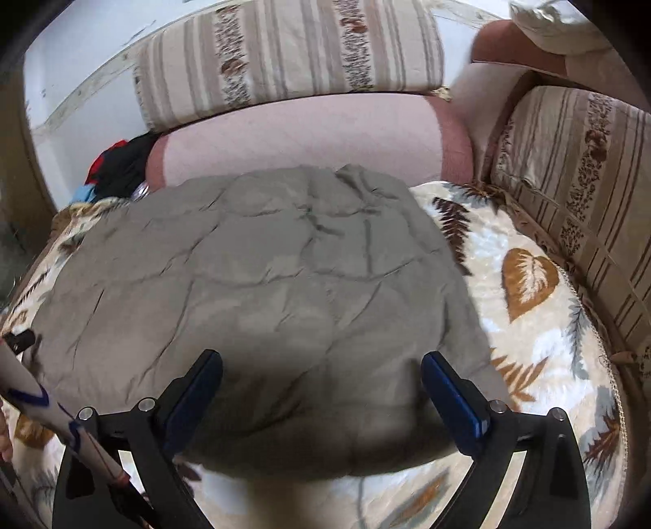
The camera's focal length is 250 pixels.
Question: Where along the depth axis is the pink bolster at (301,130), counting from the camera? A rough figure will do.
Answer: 0.44 m

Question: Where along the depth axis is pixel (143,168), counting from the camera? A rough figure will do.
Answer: 0.53 m

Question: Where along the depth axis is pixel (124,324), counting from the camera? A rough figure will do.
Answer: 0.13 m

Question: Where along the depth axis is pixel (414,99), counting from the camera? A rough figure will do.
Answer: 0.43 m

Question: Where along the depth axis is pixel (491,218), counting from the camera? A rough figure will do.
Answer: 0.36 m

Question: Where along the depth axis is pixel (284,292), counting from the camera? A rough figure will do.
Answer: 0.17 m

